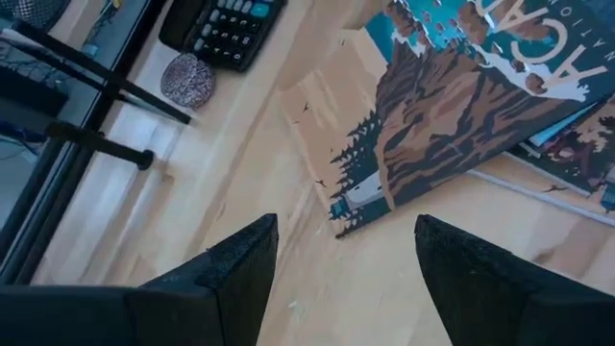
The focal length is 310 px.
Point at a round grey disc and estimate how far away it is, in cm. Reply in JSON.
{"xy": [187, 79], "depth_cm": 36.5}
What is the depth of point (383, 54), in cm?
25.8
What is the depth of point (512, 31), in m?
0.204
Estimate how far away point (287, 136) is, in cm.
32.0
